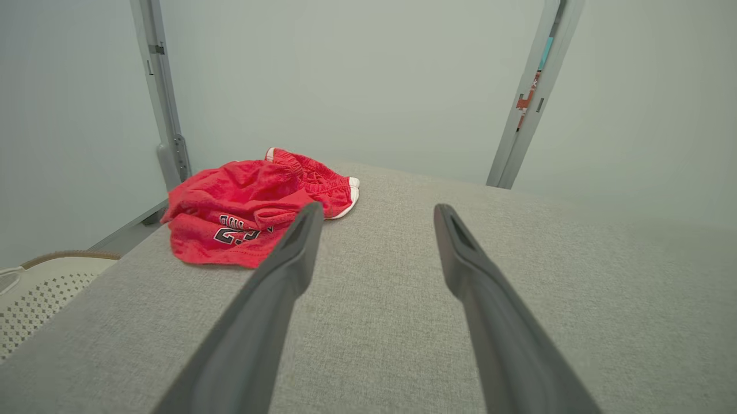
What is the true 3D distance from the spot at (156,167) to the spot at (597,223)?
1.030 m

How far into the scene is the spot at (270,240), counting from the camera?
0.280 m

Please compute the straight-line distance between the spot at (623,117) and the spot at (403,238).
0.720 m

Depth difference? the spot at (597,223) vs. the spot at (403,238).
0.087 m

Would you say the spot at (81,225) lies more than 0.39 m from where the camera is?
yes

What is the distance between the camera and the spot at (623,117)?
0.669 m

